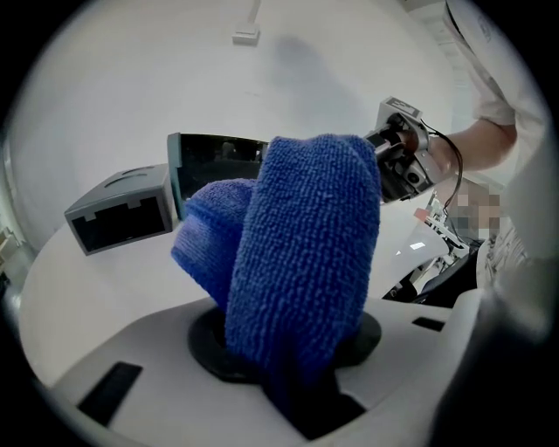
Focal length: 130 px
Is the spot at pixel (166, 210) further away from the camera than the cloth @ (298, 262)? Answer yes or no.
yes
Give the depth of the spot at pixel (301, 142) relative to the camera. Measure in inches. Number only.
2.4
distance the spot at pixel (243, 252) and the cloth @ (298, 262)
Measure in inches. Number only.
0.9
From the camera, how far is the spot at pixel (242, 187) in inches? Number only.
3.0
